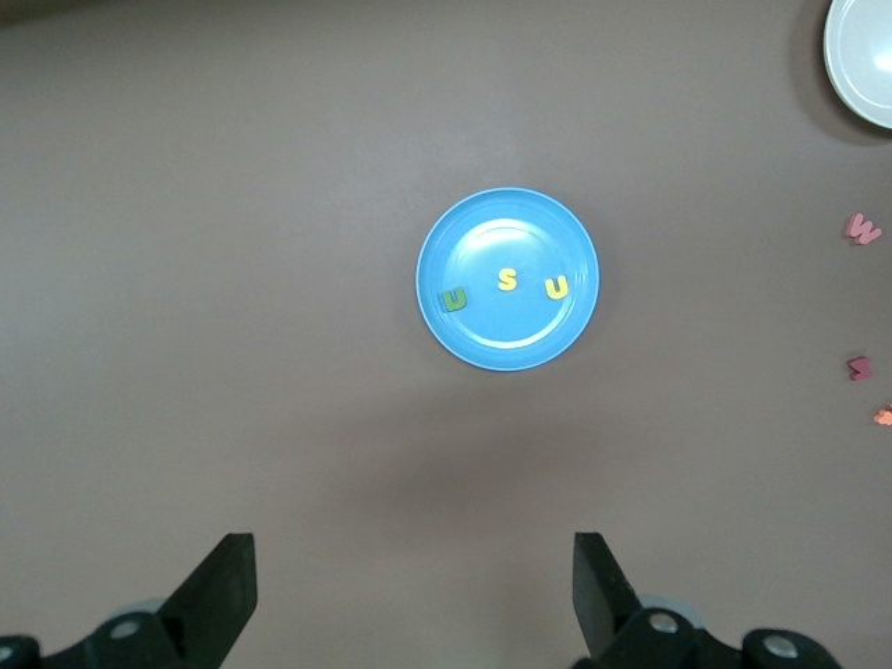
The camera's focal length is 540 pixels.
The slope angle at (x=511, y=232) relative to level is 3°.
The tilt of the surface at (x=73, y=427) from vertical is 90°.
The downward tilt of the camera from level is 84°.
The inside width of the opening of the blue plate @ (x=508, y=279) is 0.19m.
